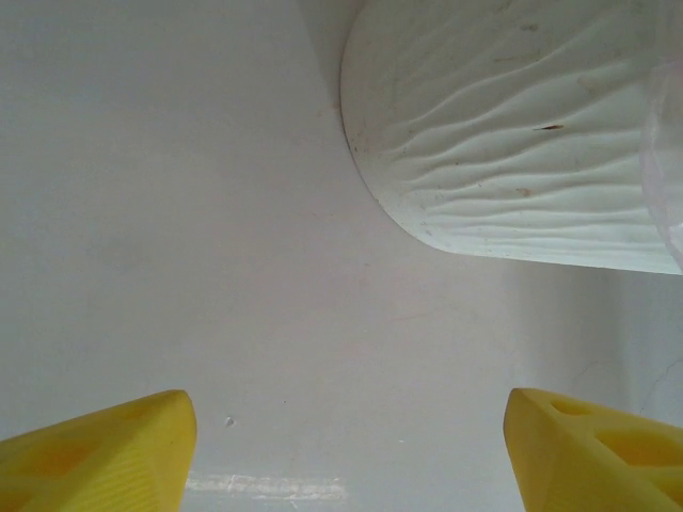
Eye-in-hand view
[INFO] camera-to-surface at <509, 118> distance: 16.1 cm
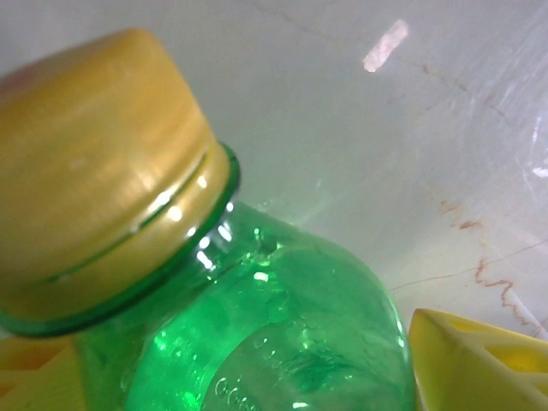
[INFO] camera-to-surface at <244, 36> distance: 5.8 cm
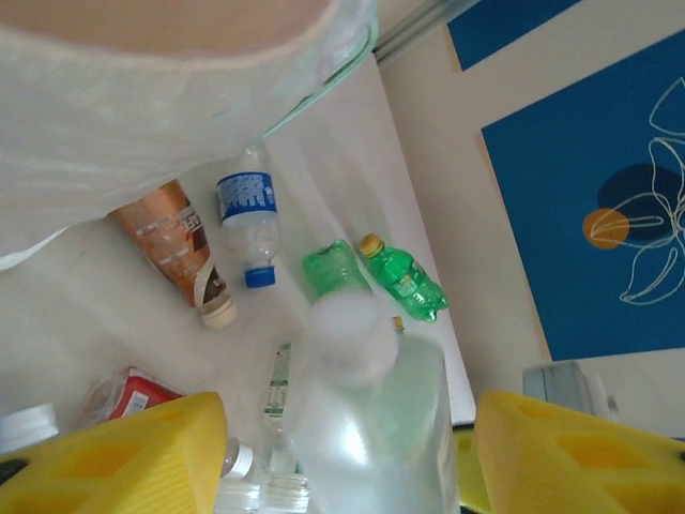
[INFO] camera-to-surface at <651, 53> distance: 58.2 cm
